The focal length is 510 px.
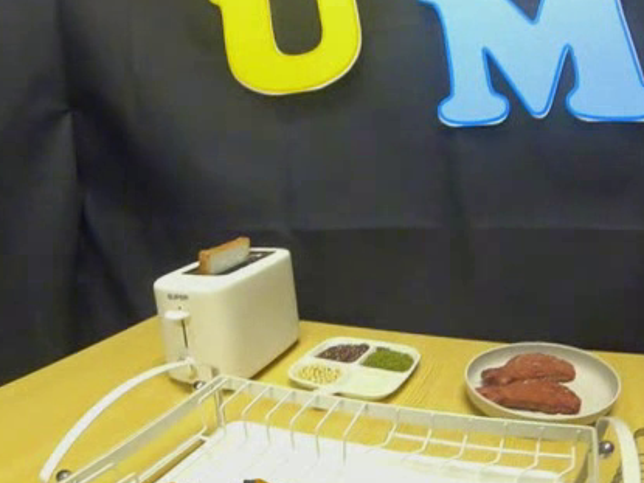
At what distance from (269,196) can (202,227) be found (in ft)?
0.547

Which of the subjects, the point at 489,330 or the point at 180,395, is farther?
the point at 489,330

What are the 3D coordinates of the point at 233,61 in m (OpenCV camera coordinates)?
(-0.155, -0.404, 0.922)

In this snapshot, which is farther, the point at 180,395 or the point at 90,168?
the point at 90,168

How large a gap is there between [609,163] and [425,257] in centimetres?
35.3

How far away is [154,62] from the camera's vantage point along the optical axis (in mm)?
987

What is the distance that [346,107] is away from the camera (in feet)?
2.812

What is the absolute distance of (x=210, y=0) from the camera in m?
0.921

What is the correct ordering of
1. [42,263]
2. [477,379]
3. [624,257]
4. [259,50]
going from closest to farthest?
[477,379] < [624,257] < [259,50] < [42,263]

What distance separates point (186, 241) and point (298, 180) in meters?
0.285

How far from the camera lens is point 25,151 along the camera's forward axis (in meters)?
0.986

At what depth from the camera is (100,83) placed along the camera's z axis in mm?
1042

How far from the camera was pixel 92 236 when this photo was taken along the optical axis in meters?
1.119

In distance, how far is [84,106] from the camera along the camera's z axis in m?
1.071

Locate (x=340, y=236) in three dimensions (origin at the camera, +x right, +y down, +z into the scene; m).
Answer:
(0.033, -0.010, 0.885)

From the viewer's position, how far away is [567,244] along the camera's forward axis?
28.70 inches

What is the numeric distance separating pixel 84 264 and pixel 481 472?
1035mm
